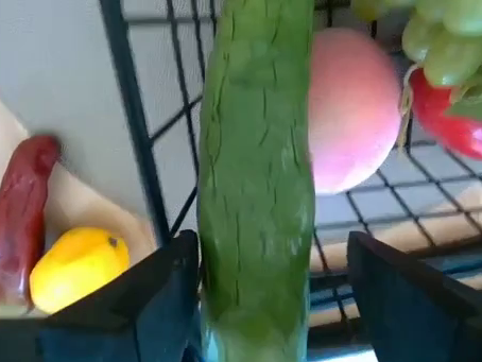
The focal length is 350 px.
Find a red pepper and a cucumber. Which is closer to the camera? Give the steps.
Red pepper: pixel (16, 243), depth ≈ 20.1 cm
Cucumber: pixel (256, 185), depth ≈ 9.6 cm
Compare the depths: 9.6 < 20.1
Closer: cucumber
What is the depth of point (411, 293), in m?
0.070
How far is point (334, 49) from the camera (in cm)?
13.6
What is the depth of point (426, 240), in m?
0.246
